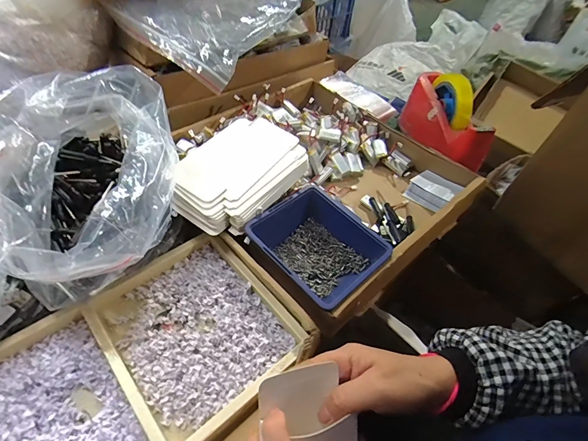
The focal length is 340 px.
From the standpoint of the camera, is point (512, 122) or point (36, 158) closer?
point (36, 158)

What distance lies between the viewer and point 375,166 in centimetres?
58.3

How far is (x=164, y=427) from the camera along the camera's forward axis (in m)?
0.308

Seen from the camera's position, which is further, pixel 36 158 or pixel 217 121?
pixel 217 121

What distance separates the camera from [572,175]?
62.7cm

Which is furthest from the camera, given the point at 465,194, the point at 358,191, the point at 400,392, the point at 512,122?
the point at 512,122

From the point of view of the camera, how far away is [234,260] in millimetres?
413

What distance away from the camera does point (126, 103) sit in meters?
0.388

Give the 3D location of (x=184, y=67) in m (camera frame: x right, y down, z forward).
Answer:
(-0.156, -0.218, 0.486)

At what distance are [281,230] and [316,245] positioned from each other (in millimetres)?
62

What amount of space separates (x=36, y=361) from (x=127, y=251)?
0.438ft

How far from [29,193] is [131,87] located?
0.153 metres

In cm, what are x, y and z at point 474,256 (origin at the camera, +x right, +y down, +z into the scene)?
(43.8, 8.8, 82.7)

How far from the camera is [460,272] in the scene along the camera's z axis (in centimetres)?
89.1

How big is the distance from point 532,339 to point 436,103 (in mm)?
400

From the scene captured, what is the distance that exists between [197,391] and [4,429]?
152 mm

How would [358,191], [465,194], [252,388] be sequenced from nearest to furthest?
[252,388] → [465,194] → [358,191]

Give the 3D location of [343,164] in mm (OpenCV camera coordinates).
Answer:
(79, -91, 550)

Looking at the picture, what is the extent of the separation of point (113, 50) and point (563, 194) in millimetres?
863

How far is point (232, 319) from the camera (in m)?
0.373

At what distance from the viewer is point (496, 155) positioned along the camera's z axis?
0.971 meters

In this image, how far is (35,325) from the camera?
13.44 inches

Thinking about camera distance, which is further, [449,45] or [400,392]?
[449,45]
